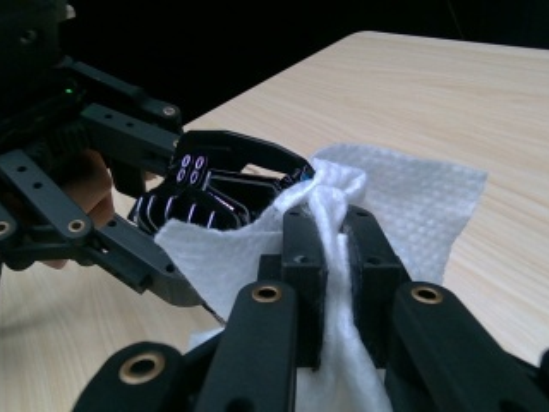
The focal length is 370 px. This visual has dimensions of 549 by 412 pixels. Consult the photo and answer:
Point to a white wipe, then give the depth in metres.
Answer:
(412, 206), 0.108 metres

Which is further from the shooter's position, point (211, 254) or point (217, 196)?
point (217, 196)

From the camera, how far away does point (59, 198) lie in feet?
0.44

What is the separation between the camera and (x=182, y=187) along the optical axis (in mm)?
142

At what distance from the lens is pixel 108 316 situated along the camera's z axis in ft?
0.94

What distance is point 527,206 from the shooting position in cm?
25.3

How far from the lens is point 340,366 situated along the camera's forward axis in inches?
3.01

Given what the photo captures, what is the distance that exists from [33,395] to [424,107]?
0.41 metres

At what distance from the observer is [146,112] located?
0.564 feet

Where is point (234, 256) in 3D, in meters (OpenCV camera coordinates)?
(-0.010, 0.013, 0.097)

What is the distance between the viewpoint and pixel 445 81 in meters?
0.41

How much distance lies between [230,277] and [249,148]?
0.07 metres

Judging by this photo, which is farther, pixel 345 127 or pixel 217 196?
pixel 345 127

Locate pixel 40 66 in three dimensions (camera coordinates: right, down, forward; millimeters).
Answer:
(-96, -58, 156)

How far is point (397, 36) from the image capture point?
0.55 meters

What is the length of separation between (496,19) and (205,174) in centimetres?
165.9

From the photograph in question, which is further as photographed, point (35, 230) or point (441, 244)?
point (35, 230)

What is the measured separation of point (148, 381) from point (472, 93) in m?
0.42
